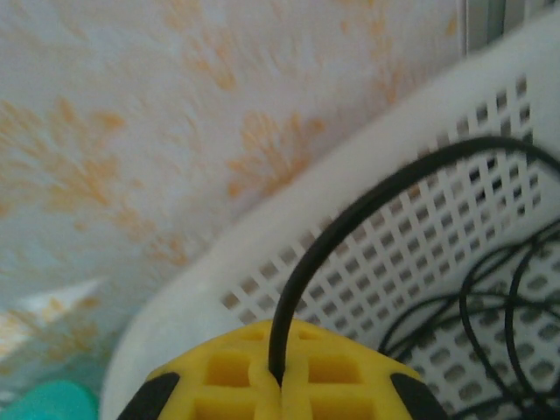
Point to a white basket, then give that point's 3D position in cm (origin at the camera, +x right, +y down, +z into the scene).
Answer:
(263, 246), at (-0.8, 1.6, 13.7)

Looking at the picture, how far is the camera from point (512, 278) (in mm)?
175

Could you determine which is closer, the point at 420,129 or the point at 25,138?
the point at 25,138

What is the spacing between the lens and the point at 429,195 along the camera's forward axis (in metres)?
0.156

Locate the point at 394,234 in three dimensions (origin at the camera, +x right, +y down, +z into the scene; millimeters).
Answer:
(51, 12, 159)

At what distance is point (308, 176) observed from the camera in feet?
0.470

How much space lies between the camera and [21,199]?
12.7 centimetres

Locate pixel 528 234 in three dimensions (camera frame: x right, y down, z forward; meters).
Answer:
(0.133, 0.015, 0.185)

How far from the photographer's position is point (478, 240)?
0.597 ft

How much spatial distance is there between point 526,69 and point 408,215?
0.250 ft

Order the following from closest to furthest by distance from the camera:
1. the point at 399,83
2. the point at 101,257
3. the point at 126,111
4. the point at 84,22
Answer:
the point at 84,22 → the point at 126,111 → the point at 101,257 → the point at 399,83

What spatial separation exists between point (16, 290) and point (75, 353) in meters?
0.055

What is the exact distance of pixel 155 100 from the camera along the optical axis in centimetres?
12.9

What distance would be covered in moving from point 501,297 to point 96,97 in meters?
0.199

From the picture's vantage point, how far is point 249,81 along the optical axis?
0.143 meters

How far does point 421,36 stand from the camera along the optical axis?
0.168m

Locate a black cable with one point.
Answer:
[302,263]

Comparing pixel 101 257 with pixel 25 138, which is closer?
pixel 25 138

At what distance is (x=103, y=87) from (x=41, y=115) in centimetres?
2.3
